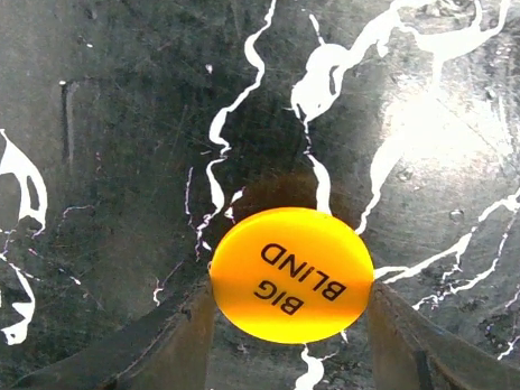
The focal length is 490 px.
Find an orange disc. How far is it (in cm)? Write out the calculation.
Pixel: (290, 266)
Edge pixels: (211, 275), (372, 275)
Size in the image = 372 − 211 = 161 px
Physical size ≈ 4.7 cm
Depth = focal length × physical size ÷ size in the image = 490 × 4.7 ÷ 161 = 14.3 cm
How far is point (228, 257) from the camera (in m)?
0.14
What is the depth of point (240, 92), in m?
0.13
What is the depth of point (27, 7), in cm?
11.4
